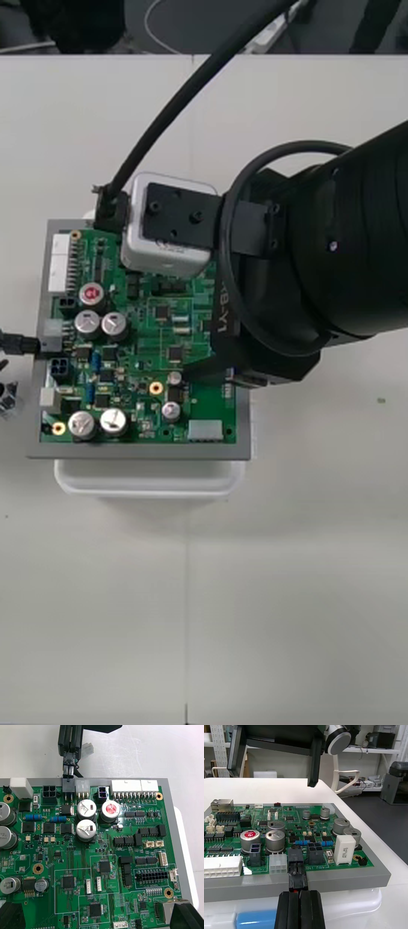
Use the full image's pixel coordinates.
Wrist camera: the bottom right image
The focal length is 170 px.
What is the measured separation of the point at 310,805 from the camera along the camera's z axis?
0.26m

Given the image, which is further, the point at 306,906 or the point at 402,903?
the point at 402,903

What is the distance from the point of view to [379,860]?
152 millimetres

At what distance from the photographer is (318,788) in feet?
2.98

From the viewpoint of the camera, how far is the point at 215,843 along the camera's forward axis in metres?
0.16

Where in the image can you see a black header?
[295, 856]

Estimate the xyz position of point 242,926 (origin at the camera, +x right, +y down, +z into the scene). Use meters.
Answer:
(-0.056, 0.087, 0.147)

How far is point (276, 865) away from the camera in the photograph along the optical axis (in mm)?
128

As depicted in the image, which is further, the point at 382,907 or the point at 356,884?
the point at 382,907

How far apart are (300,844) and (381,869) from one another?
75mm

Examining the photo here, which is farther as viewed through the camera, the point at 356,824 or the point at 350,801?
the point at 350,801

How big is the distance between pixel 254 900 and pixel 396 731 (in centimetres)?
368.5

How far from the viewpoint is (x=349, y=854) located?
0.14 meters

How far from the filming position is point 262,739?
0.21 metres

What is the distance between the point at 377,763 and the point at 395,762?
35.7 cm

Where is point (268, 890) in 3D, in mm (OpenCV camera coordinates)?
(-28, 47, 126)

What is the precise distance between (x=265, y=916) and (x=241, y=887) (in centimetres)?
4.8

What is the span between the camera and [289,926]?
0.08 m
